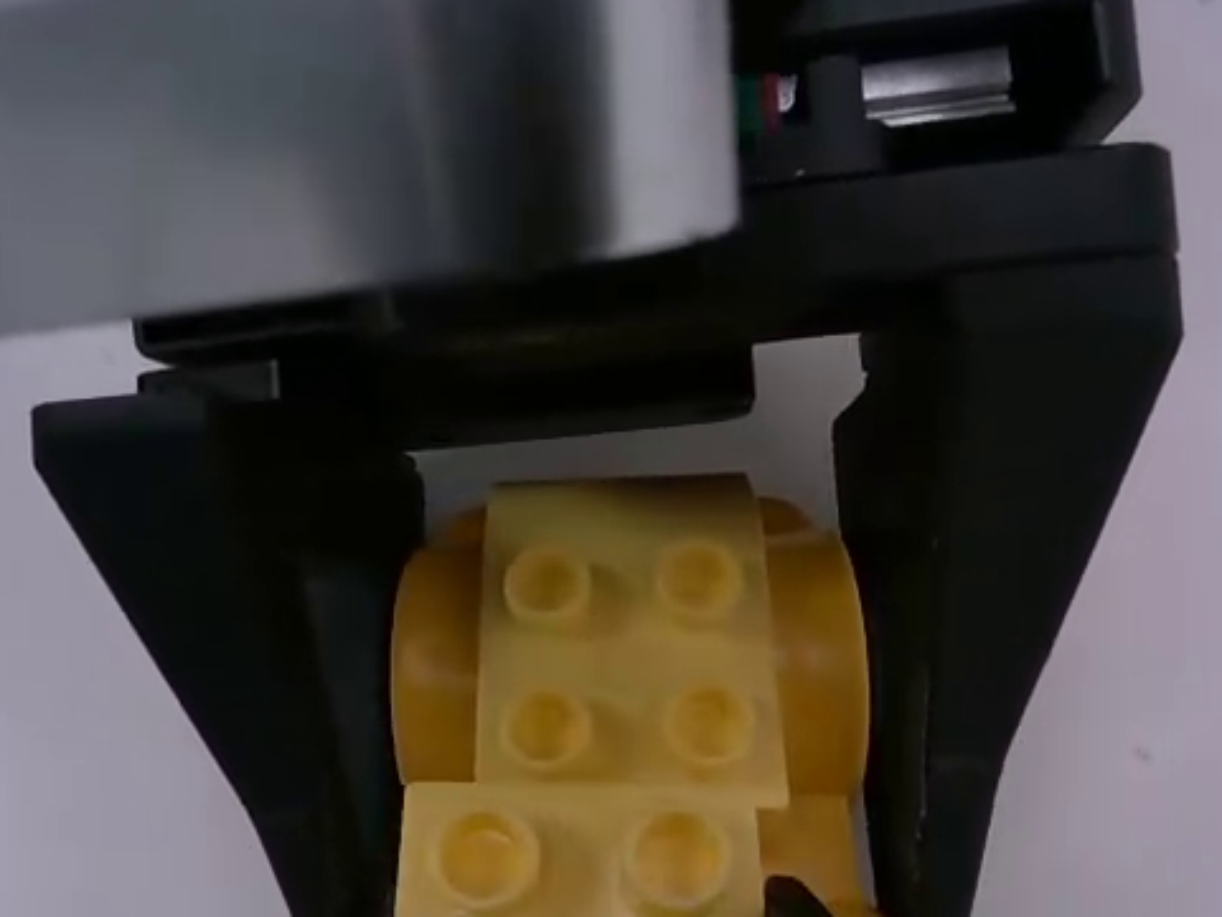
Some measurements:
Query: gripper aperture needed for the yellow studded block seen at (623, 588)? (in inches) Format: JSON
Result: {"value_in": 1.2}
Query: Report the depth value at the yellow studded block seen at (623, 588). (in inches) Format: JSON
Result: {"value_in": 4.2}
